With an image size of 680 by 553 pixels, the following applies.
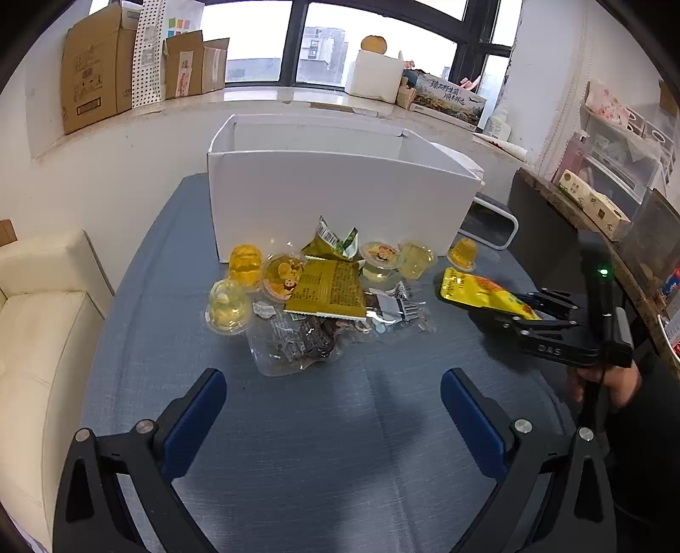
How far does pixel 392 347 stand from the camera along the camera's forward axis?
223mm

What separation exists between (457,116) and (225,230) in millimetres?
923

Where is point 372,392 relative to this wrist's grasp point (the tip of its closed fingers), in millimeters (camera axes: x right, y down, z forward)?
(28, 41, 60)

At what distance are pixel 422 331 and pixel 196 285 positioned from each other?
0.223m

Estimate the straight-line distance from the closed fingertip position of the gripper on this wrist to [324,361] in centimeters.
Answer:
7.5

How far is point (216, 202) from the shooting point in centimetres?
20.3

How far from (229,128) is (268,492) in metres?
0.384

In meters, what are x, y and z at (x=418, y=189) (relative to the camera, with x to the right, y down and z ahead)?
(0.085, -0.106, 0.241)

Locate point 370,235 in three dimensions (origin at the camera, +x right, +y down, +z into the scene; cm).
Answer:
(3.8, -6.3, 27.5)

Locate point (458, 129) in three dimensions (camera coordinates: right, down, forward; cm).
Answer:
(37.2, -49.8, 61.2)

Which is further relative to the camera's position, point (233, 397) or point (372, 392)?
point (372, 392)

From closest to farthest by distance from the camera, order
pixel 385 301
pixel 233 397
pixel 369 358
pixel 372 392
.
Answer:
pixel 233 397 < pixel 372 392 < pixel 369 358 < pixel 385 301

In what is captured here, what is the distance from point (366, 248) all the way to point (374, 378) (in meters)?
0.133

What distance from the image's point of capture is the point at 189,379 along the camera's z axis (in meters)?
0.170

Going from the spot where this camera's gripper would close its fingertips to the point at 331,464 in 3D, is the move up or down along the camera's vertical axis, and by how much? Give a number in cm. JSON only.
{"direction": "down", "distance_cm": 7.9}

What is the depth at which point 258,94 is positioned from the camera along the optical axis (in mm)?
476

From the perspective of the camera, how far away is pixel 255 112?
1.296ft

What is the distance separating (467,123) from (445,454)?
1.024 m

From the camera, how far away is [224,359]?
0.616ft

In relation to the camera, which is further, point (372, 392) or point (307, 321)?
point (307, 321)

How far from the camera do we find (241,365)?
187 millimetres

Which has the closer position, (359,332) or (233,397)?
(233,397)

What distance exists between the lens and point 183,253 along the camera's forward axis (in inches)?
10.14

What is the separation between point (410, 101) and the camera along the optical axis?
0.631m

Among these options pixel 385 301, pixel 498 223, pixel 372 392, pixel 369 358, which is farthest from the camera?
pixel 498 223

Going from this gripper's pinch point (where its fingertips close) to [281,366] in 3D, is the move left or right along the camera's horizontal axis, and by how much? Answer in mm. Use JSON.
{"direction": "left", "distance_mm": 41}

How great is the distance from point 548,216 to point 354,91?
2.723 ft
